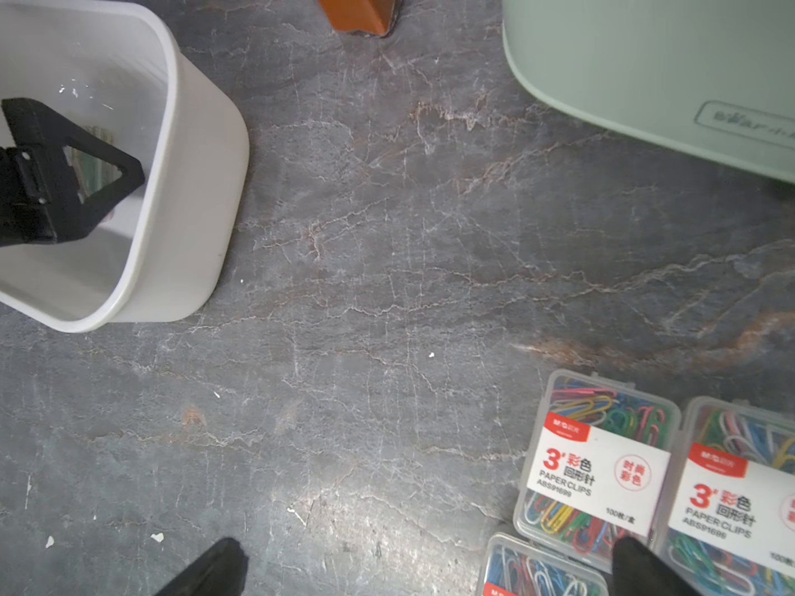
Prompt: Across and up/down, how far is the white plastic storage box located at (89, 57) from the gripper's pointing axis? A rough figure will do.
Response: To center the white plastic storage box located at (89, 57) on the tool axis, the gripper moves 24 centimetres left and 13 centimetres up.

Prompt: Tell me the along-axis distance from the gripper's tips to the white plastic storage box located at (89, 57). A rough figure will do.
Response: The white plastic storage box located at (89, 57) is 25 centimetres ahead.

